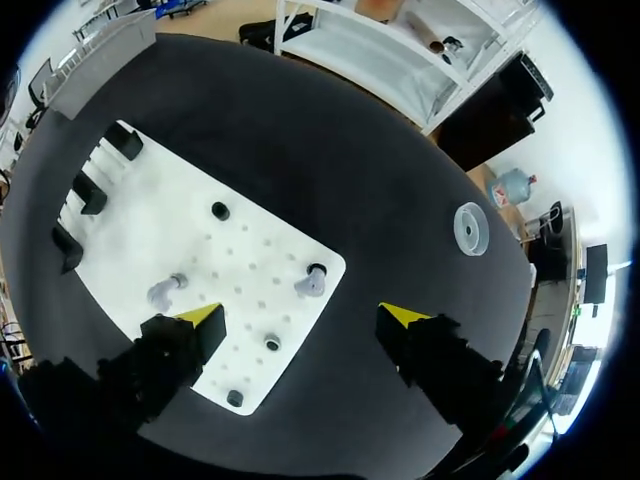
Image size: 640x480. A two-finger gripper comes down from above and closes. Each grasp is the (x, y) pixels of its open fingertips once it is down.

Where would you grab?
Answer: [[155, 280], [193, 299]]

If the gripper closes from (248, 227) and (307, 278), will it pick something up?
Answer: No

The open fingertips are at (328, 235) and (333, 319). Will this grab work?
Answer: No

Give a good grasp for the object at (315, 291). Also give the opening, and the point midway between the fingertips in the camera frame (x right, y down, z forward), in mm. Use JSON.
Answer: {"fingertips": [[291, 262], [323, 302]], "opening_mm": 36, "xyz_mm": [0, 34, 144]}

